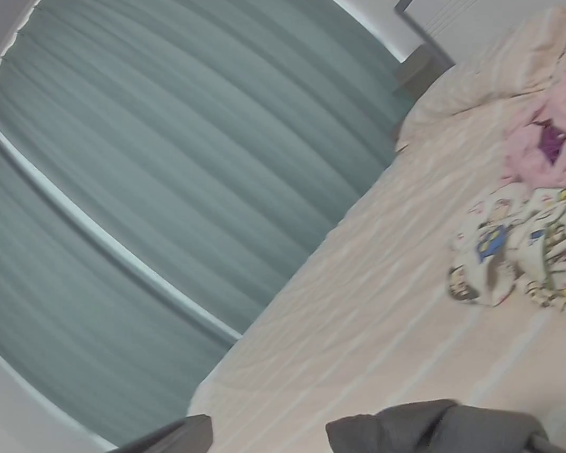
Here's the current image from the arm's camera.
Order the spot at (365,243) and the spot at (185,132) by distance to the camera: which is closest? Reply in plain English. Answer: Closer: the spot at (365,243)
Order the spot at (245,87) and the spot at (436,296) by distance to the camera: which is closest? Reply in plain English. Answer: Closer: the spot at (436,296)
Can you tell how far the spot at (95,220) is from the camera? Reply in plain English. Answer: Approximately 1.44 meters.
